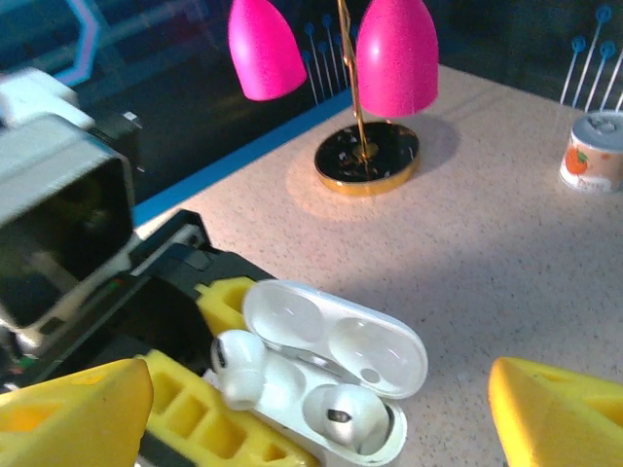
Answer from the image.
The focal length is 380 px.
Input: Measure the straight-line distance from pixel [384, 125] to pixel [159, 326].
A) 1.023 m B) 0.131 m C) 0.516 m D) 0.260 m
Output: C) 0.516 m
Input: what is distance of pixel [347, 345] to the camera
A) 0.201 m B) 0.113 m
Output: B) 0.113 m
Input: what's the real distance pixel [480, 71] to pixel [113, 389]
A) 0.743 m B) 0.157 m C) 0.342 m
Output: A) 0.743 m
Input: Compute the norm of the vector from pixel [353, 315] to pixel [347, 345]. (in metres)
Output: 0.010 m
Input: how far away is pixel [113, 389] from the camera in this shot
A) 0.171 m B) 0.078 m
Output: B) 0.078 m
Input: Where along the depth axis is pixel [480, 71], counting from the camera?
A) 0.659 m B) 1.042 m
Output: A) 0.659 m
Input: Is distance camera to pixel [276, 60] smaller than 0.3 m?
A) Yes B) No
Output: B) No
